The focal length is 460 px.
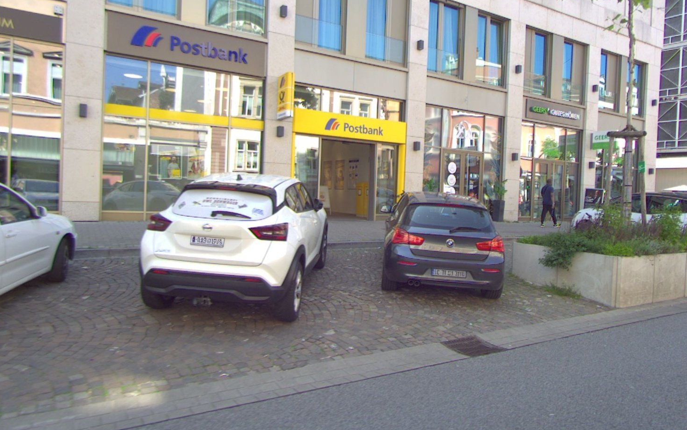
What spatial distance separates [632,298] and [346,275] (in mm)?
4409

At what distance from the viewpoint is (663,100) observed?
124 feet

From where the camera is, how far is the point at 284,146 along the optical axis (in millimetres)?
13422

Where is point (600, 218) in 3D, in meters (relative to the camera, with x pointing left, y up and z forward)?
(-4.32, -0.05, 7.65)

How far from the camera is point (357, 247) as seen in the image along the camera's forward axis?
1003 centimetres

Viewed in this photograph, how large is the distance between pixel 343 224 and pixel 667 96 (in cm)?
3770

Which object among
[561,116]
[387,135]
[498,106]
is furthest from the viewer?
[561,116]

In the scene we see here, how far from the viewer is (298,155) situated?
130ft

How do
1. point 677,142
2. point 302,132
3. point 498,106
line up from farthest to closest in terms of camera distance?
point 677,142 → point 498,106 → point 302,132

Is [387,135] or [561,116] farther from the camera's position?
[561,116]

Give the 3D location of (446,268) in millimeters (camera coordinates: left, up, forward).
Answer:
(-1375, -687, 6161)

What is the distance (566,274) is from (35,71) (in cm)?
3433

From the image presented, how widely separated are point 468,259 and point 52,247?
18.0ft

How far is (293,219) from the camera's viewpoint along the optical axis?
18.1 feet

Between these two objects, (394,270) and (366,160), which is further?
(366,160)

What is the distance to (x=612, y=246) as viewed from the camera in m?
6.86

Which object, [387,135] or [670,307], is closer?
[670,307]

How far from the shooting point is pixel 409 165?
15698 mm

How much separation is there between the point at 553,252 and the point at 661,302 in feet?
5.68

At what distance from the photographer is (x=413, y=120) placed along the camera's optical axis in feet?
51.4

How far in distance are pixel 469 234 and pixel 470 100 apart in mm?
12075

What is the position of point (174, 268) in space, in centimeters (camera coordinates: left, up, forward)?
(174, -53, 482)

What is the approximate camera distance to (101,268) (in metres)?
7.10
